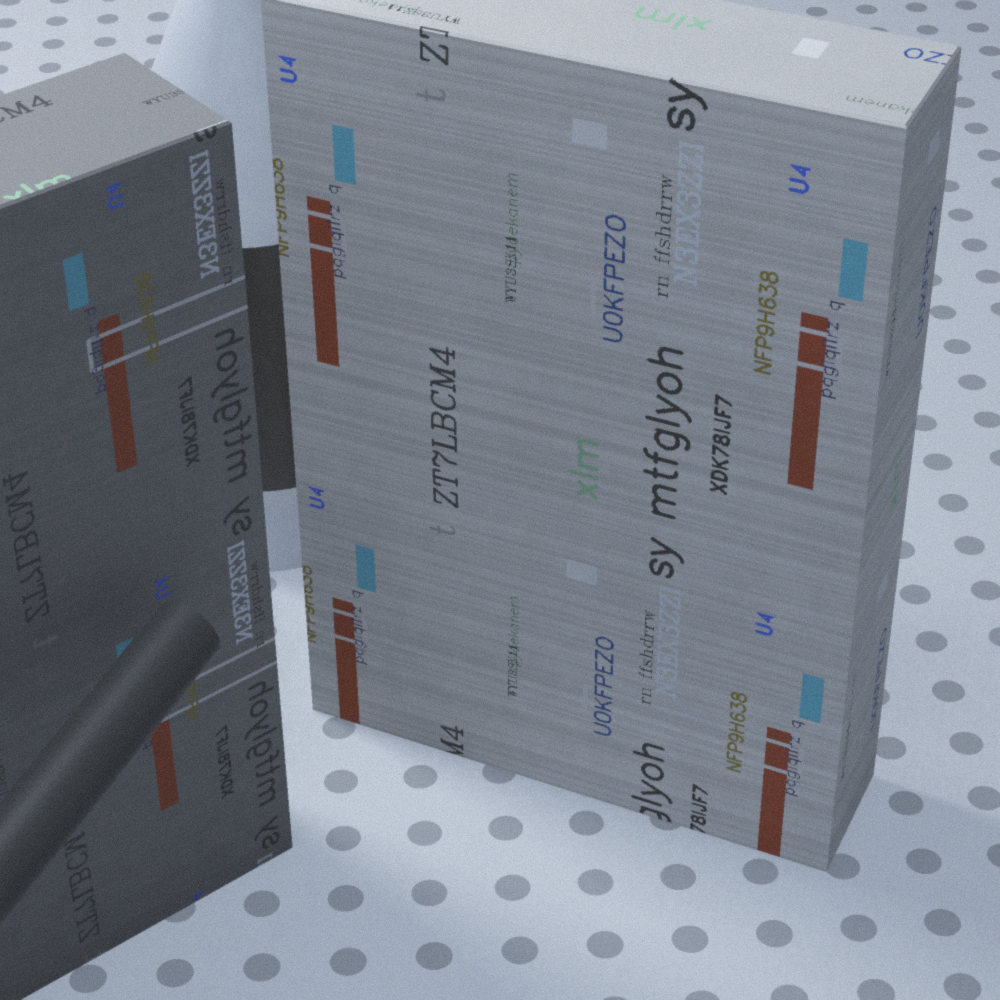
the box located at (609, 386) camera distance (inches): 29
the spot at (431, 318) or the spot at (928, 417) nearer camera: spot at (431, 318)
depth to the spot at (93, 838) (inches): 30
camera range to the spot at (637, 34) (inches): 27
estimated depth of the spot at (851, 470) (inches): 28
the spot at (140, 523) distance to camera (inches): 28
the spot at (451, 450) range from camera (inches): 31
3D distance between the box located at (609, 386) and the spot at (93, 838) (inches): 9
